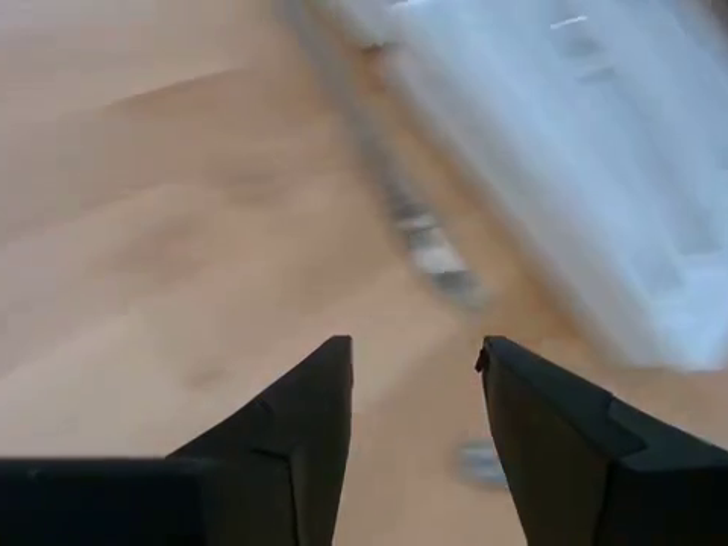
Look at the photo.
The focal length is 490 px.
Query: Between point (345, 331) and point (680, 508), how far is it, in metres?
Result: About 0.194 metres.
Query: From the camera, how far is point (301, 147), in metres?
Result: The depth is 0.268 metres.
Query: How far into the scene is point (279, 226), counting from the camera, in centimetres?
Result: 24.6 centimetres.
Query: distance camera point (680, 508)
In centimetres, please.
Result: It's 4.8 centimetres away.
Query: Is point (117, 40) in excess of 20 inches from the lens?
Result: no
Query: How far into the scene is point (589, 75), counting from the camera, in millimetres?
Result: Its depth is about 356 millimetres.
